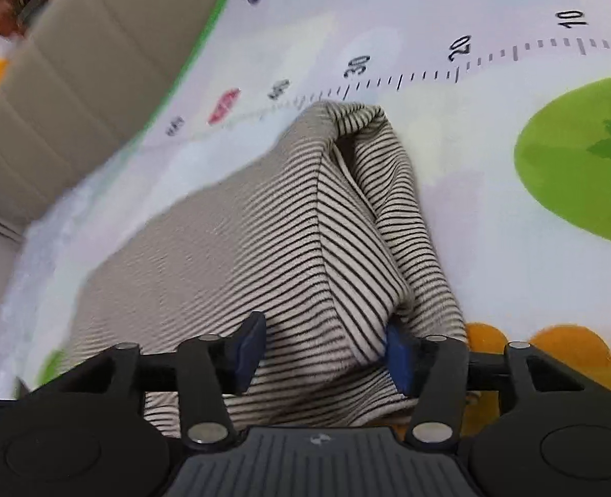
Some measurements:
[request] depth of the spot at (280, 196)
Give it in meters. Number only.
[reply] 0.16
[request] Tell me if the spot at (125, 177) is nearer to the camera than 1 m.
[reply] yes
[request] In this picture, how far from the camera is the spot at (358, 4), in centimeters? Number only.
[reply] 39
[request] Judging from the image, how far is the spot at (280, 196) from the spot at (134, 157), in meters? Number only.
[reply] 0.47
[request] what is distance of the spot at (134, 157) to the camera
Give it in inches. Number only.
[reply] 21
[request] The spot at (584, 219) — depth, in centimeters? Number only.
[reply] 13
